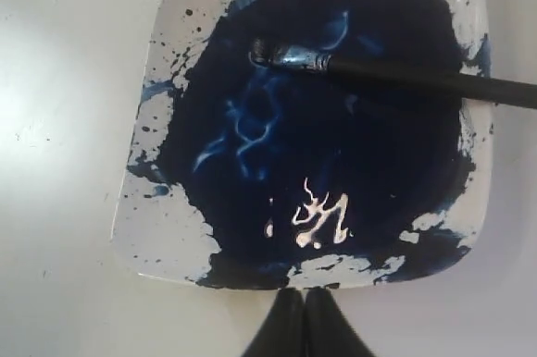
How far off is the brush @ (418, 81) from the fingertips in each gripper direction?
It needs 70 millimeters right, 47 millimeters up and 166 millimeters forward.
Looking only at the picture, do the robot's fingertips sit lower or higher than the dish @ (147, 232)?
In the picture, the robot's fingertips appear lower than the dish @ (147, 232).
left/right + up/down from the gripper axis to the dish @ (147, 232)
The sideways and vertical offset from the gripper's axis to the dish @ (147, 232) is 101 millimeters left and 56 millimeters down.
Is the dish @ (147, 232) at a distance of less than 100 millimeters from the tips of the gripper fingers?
No
